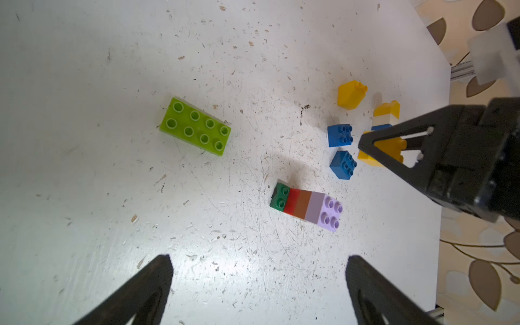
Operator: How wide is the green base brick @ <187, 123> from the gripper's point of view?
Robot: Maybe 1.3 inches.
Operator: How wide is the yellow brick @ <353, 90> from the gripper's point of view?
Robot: Maybe 1.6 inches.
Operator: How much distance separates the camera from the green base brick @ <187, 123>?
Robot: About 6.9 inches from the camera.
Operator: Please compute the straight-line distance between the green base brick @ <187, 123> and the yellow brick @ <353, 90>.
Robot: They're about 10.0 inches apart.
